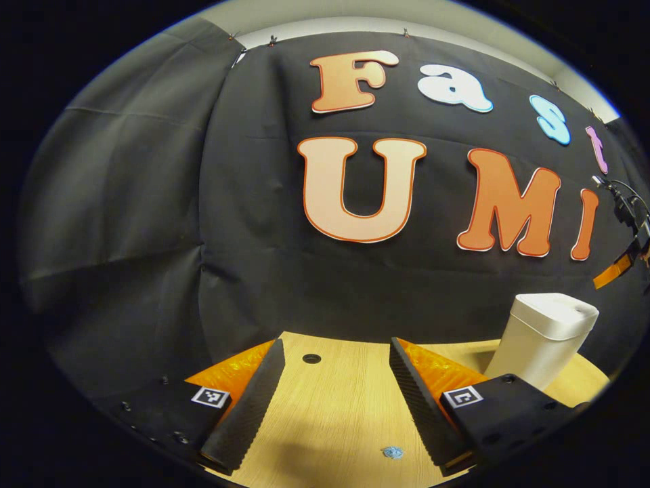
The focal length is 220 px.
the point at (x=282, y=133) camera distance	67.8 cm
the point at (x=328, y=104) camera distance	54.2 cm
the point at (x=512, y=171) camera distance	38.7 cm
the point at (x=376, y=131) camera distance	52.2 cm
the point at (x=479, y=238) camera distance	49.7 cm
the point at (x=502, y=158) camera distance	38.9 cm
